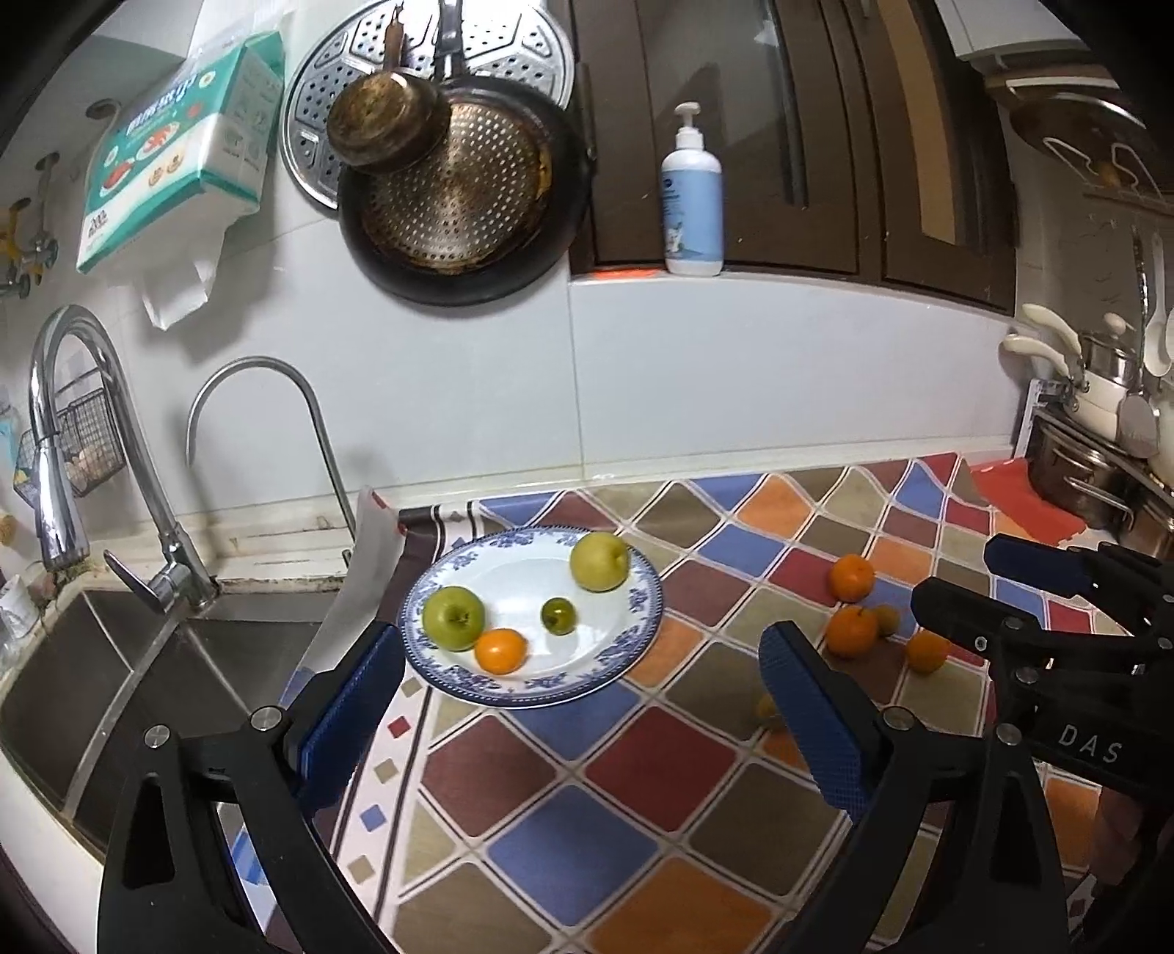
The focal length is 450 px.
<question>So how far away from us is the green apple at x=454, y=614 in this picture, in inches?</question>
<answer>12.4 in</answer>
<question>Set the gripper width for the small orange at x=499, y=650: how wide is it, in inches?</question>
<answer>1.5 in</answer>
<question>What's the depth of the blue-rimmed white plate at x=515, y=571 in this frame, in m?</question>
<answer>0.416 m</answer>
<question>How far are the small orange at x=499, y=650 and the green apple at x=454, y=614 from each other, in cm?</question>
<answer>4.5 cm</answer>
